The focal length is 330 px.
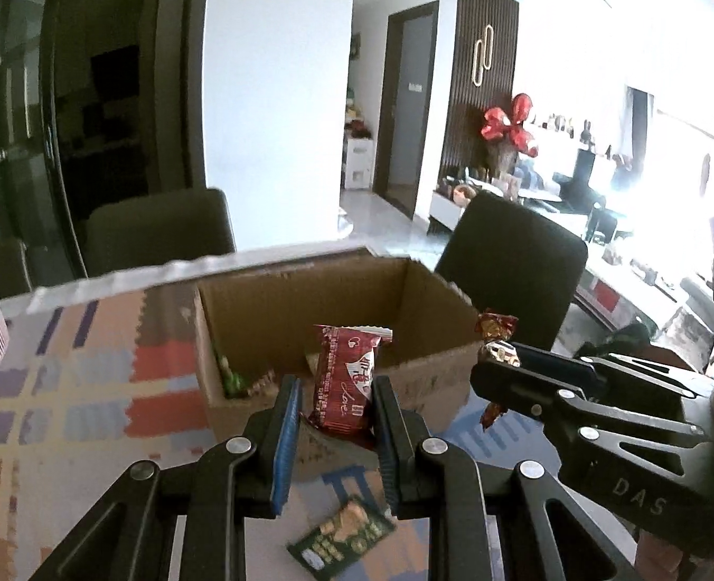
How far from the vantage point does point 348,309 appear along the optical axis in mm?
358

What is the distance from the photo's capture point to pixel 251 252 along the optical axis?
2.121 ft

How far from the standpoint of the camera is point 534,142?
7.010 ft

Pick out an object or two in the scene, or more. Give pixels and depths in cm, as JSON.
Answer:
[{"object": "open cardboard box", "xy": [335, 303], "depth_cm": 34.7}, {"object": "red snack packet", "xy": [348, 383], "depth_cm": 11.4}, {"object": "patchwork-patterned mat", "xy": [76, 420], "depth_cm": 26.3}]

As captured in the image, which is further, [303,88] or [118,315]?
[303,88]

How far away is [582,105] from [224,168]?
3.525 metres

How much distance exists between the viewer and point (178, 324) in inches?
17.25

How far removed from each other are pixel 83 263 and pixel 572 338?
2.799 metres

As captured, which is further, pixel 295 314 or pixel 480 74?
pixel 480 74

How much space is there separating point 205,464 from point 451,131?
105.31 inches

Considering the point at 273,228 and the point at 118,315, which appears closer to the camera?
the point at 118,315

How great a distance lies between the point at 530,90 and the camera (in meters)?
2.208

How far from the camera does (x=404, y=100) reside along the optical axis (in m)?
3.058

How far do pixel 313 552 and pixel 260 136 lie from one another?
133.5 centimetres

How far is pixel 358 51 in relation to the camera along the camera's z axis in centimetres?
324.1

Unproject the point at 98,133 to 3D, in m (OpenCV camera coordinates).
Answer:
(-1.190, -0.761, 1.028)

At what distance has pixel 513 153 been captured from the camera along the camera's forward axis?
2.338 metres

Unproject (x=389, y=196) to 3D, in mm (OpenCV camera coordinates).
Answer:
(365, -1030, 3478)
